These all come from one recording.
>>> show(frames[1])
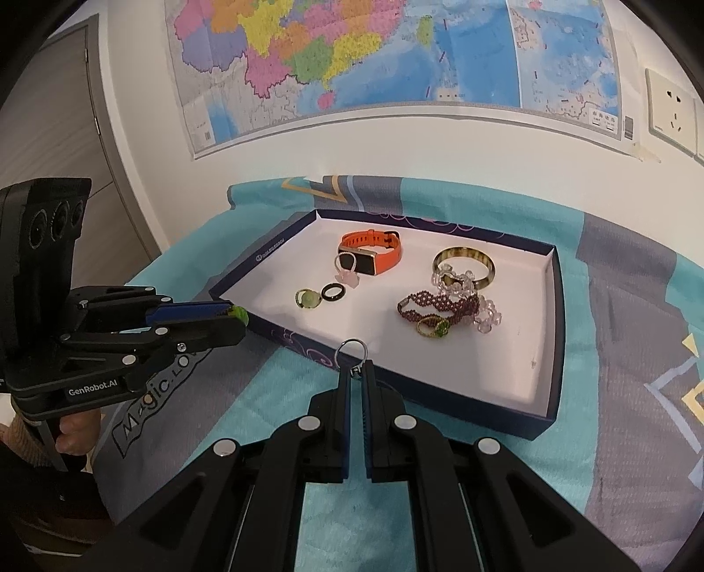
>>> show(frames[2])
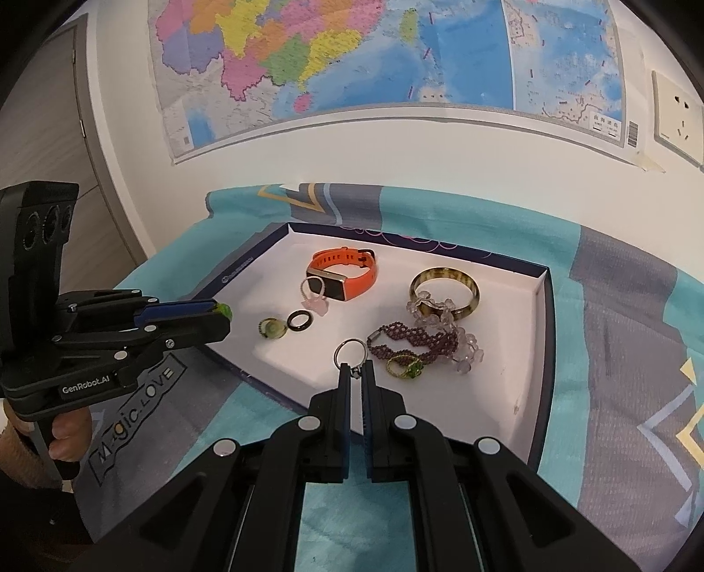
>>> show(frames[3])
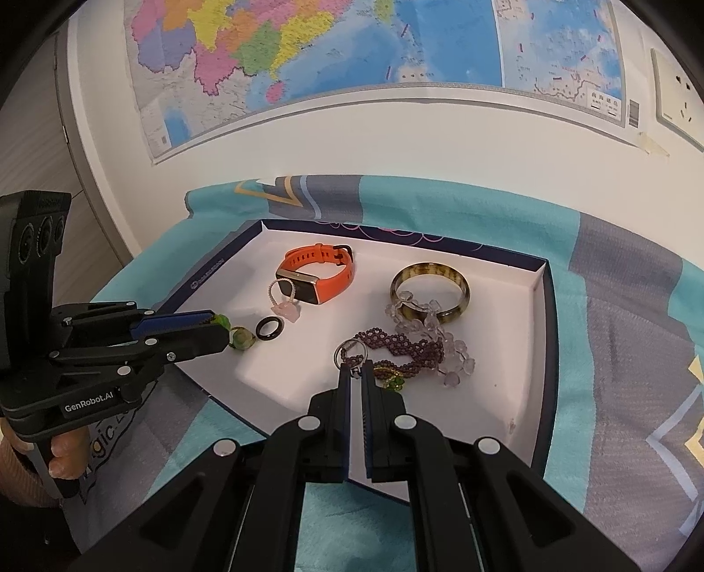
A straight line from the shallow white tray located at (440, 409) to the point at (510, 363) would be 6 cm long.
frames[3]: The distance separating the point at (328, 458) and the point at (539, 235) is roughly 28 cm.
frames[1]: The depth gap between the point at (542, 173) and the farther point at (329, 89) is 7 cm.
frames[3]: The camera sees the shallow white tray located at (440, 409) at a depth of 14 cm.
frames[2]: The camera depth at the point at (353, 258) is 27 cm.
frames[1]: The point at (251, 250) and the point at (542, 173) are 40 cm apart.
